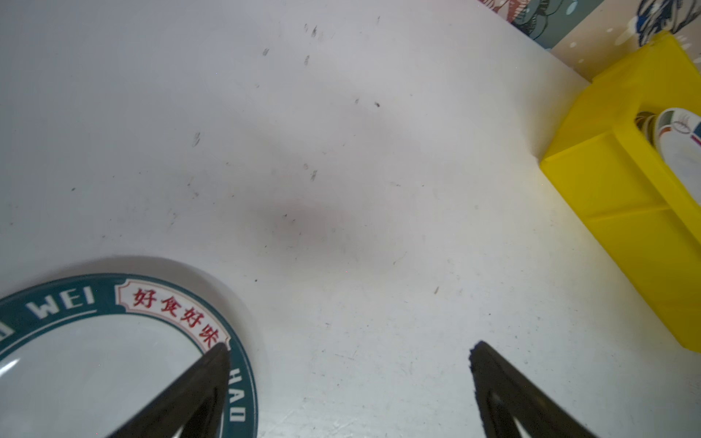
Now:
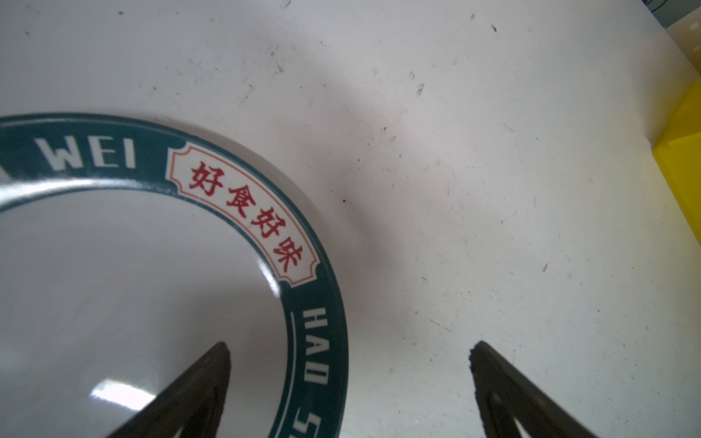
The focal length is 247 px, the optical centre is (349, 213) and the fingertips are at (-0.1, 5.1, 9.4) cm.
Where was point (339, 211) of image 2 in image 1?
[252, 289]
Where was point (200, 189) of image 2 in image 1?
[141, 305]
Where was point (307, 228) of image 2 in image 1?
[219, 316]
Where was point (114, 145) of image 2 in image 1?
[77, 293]
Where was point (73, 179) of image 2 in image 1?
[54, 320]
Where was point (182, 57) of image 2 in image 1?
[120, 207]
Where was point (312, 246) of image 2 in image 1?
[224, 328]
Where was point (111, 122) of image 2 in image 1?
[74, 280]
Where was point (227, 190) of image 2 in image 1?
[160, 302]
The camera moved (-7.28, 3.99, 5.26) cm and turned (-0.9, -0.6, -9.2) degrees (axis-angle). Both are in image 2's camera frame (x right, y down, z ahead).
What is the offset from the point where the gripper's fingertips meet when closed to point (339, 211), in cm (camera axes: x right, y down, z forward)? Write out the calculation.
Same point in image 1: (252, 289)
Lens distortion: small
Corrected for the turn = (252, 289) rotated by (0.9, 0.6, 9.2) degrees = (245, 268)
Disparity in x = 245 - 339 = -94 px
Pixels from centre = 245 - 349 = -104 px
Depth = (focal length * move right - pixels from centre * move ahead) / disparity = (247 * (-7.28) - (-104) * 5.26) / (-94) = (-1798.16 - (-547.04)) / (-94) = -1251.12 / (-94) = 13.3 cm
Right of the camera = (x - centre x) * depth / focal length = (339 - 349) * 13.3 / 247 = -0.5 cm
Down from the camera = (y - centre y) * depth / focal length = (211 - 213) * 13.3 / 247 = -0.1 cm
From the fingertips = (right, down, depth) - fingertips = (-0.5, -0.1, 13.3) - (-0.1, 5.1, 9.4) = (-0.4, -5.2, 3.9) cm
Between the fingers? no
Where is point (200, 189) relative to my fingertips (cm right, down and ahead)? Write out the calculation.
Same point in image 1: (141, 305)
Lens distortion: small, but non-square pixels can throw off triangulation
Depth ≈ 10.6 cm
Right of the camera = (x - centre x) * depth / focal length = (200 - 349) * 10.6 / 247 = -6.4 cm
Down from the camera = (y - centre y) * depth / focal length = (189 - 213) * 10.6 / 247 = -1.0 cm
From the fingertips = (right, down, depth) - fingertips = (-6.4, -1.0, 10.6) - (-0.1, 5.1, 9.4) = (-6.3, -6.1, 1.2) cm
Between the fingers? no
